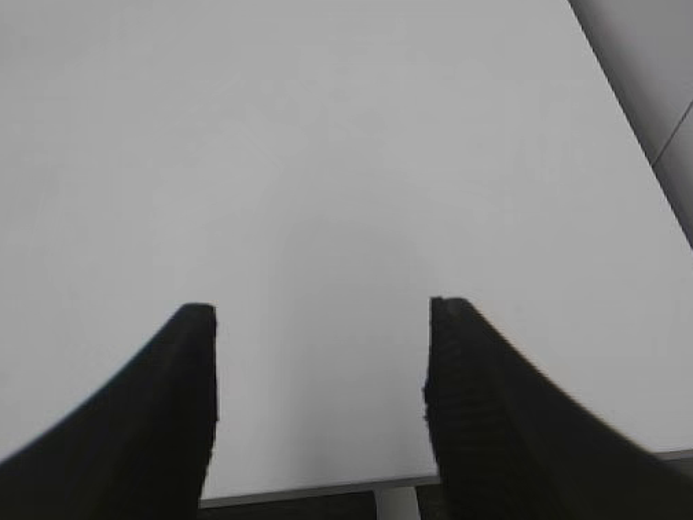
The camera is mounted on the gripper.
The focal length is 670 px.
Q1. Give me the range from the camera to pixel (587, 165). Answer in cm.
A1. 46.5 centimeters

Q2. Estimate depth: pixel (326, 240). Answer in cm.
A2. 43.0 centimeters

Q3. Which has the larger distance to the camera, pixel (334, 150) or pixel (659, 438)?
A3. pixel (334, 150)

